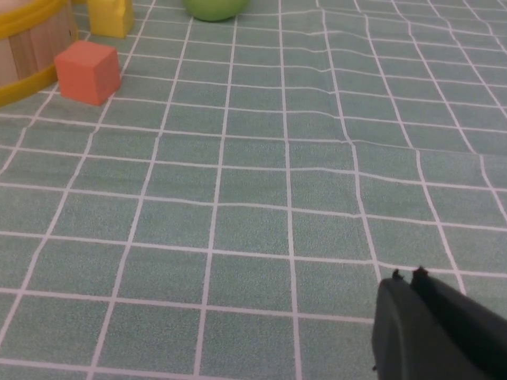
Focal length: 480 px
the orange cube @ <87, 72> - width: 5.3 centimeters
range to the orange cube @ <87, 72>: 37.0 centimeters
